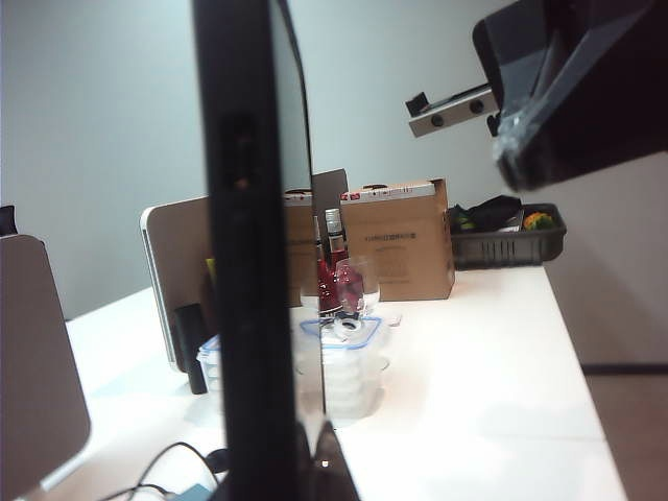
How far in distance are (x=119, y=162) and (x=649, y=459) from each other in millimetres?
2661

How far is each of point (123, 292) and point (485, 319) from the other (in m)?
2.293

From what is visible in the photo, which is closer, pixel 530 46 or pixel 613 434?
pixel 530 46

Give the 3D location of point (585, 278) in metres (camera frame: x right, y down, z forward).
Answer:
(1.128, 0.123, 2.219)

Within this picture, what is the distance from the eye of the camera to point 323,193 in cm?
166.2

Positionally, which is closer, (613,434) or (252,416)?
(252,416)

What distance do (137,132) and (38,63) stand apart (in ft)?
2.080

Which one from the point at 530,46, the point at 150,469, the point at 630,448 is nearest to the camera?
the point at 530,46

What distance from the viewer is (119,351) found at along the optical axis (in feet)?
3.812

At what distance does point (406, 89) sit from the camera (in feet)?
6.777

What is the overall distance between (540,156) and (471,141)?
2090 millimetres

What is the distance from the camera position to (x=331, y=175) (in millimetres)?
1778

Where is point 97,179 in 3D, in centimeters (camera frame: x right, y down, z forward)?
(-130.2, -38.7, 252.8)

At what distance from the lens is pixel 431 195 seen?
3.809 ft

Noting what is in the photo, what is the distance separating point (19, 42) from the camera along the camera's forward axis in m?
2.410

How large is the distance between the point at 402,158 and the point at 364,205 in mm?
1035

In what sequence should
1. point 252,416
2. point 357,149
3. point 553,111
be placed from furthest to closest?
point 357,149, point 553,111, point 252,416

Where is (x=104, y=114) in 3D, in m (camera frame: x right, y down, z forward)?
(-1.199, -0.693, 2.400)

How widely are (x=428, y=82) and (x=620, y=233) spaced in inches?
42.63

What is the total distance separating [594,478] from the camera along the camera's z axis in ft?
1.731

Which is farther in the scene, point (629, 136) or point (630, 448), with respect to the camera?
point (630, 448)

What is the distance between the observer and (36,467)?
2.014 feet

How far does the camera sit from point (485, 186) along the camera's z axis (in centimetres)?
214.0
